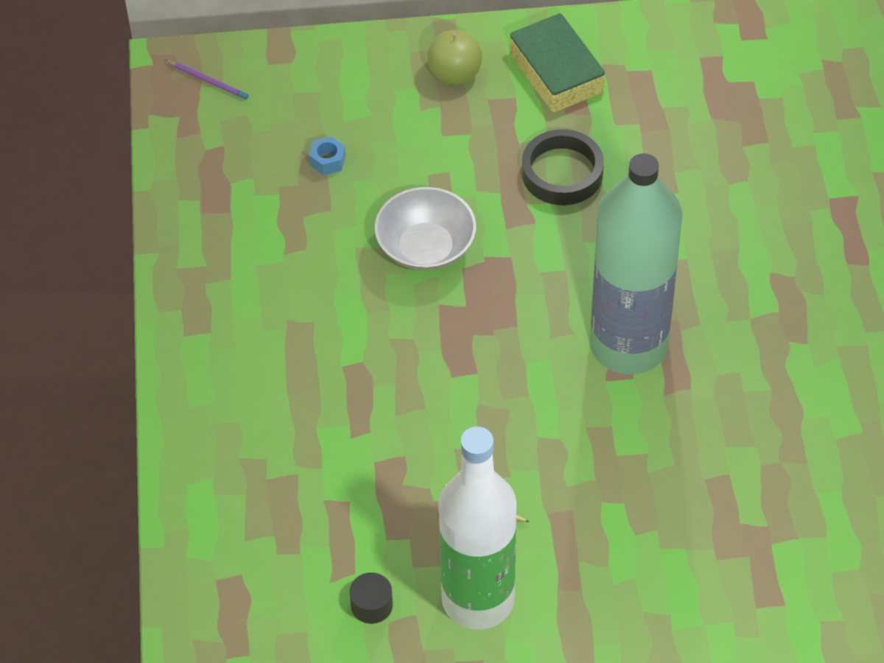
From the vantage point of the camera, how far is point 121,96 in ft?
12.42

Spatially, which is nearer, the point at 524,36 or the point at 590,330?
the point at 590,330

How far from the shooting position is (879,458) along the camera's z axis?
8.346 ft

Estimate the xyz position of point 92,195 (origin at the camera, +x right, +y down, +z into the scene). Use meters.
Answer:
(-0.543, -0.211, 3.669)

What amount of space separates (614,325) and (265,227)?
1.479 ft

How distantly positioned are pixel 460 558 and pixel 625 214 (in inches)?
15.47

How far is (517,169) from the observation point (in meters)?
2.78

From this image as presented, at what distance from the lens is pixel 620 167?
2783mm

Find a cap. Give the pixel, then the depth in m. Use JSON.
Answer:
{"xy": [370, 597], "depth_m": 2.421}

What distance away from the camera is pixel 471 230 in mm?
2697

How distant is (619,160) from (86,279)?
1092 mm

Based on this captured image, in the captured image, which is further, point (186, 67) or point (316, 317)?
point (186, 67)

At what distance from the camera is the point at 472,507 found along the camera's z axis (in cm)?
226.2

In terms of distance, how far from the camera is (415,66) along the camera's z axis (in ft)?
9.45

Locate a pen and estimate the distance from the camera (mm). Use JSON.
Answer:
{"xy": [209, 79], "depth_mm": 2864}

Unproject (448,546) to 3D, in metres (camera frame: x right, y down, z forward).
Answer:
(0.007, 0.212, 2.320)

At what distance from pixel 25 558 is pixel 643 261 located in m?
1.22

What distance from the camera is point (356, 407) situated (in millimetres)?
2593

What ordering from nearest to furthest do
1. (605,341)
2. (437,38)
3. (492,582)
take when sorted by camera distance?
(492,582) < (605,341) < (437,38)
